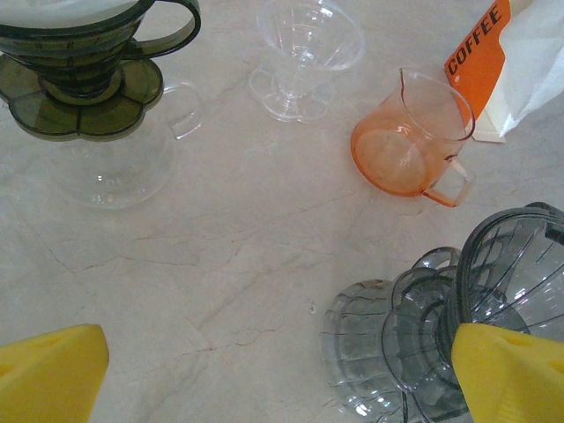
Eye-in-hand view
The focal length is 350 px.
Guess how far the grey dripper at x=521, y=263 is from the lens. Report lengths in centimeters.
17.5 cm.
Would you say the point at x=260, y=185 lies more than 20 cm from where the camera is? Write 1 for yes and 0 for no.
1
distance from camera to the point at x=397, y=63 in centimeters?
46.0 cm.
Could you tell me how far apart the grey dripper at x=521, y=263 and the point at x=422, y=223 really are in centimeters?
18.3 cm.
